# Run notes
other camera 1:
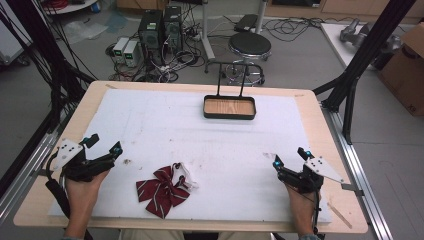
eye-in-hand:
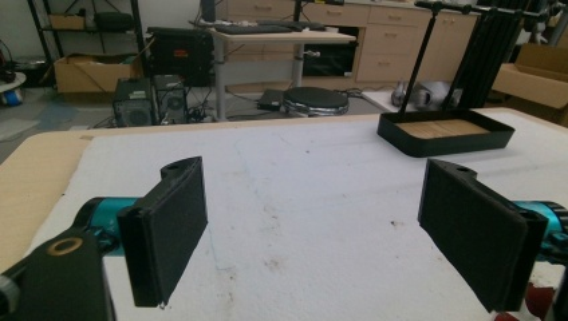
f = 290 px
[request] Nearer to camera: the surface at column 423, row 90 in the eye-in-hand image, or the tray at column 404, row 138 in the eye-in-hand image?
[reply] the tray at column 404, row 138 in the eye-in-hand image
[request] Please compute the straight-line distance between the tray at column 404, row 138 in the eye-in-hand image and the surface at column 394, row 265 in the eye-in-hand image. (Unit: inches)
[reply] 8.9 in
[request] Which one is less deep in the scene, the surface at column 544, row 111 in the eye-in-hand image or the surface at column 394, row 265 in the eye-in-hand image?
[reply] the surface at column 394, row 265 in the eye-in-hand image
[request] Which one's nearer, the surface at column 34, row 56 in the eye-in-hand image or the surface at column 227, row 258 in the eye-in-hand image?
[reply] the surface at column 227, row 258 in the eye-in-hand image
